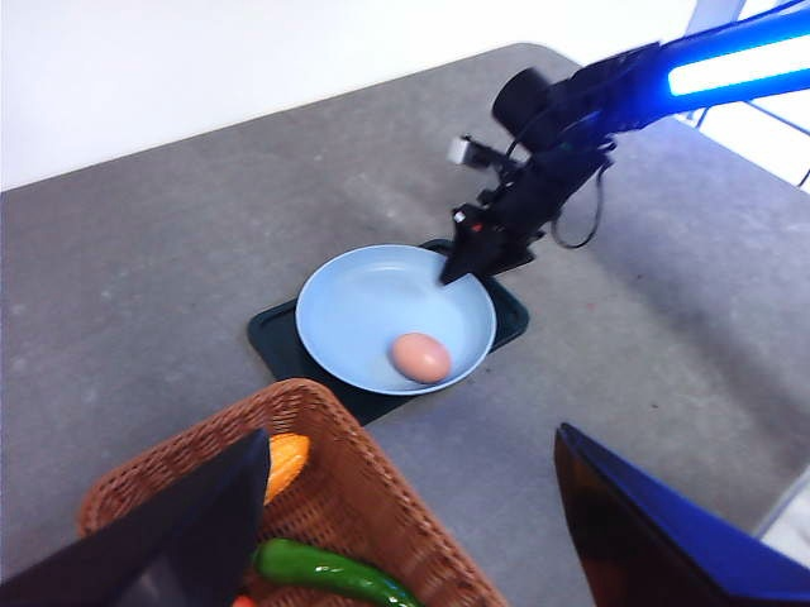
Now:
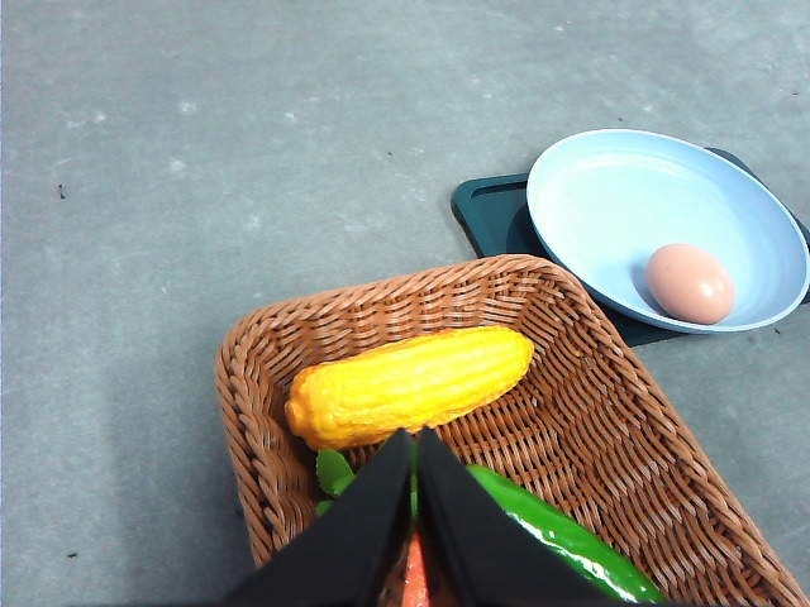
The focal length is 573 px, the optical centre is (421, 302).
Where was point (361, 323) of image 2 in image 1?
[180, 463]
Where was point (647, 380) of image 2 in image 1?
[373, 446]
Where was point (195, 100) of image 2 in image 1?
[23, 301]
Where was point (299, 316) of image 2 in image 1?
[131, 474]
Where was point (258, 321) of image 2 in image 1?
[101, 488]
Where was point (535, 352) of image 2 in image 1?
[312, 441]
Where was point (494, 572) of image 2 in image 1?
on the gripper
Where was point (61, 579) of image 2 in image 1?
out of view
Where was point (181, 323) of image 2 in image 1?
[49, 494]
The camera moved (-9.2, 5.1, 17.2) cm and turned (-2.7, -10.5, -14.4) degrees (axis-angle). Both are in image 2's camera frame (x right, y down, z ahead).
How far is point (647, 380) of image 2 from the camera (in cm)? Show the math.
In image 1: (373, 446)
Lens distortion: small
With the camera's turn undone = (373, 446) rotated by (2.7, 10.5, 14.4) degrees = (447, 414)
Disparity in x = 447 - 647 = -200 px
Pixels from centre = 447 - 421 = 26 px
Depth = (focal length * move right - pixels from centre * move ahead) / disparity = (573 * (-9.2) - 26 * 17.2) / (-200) = (-5271.6 - 447.2) / (-200) = -5718.8 / (-200) = 28.6 cm
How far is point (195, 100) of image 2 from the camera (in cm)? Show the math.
In image 1: (23, 301)
Lens distortion: small
With the camera's turn undone = (23, 301) rotated by (2.7, 10.5, 14.4) degrees = (174, 198)
Disparity in y = 198 - 100 = 98 px
Pixels from centre = 198 - 302 = -104 px
Depth = (focal length * move down - pixels from centre * move ahead) / disparity = (573 * 5.1 - (-104) * 17.2) / 98 = (2922.3 - (-1788.8)) / 98 = 4711.1 / 98 = 48.1 cm
